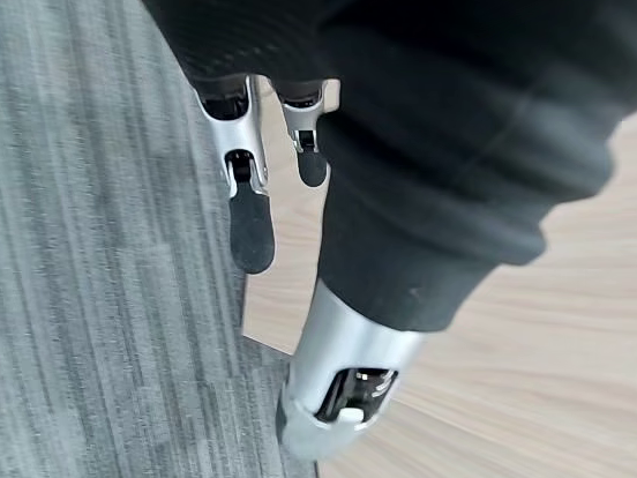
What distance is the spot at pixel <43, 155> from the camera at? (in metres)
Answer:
Somewhere near 0.534 metres.
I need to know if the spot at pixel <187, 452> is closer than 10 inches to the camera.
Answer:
no
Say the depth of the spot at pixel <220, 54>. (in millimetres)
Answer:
About 86 millimetres.
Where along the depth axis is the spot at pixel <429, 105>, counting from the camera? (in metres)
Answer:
0.050 metres or so.
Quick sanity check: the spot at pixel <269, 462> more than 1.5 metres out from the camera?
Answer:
no
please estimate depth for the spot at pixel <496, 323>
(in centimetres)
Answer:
Looks like 34.7 centimetres.
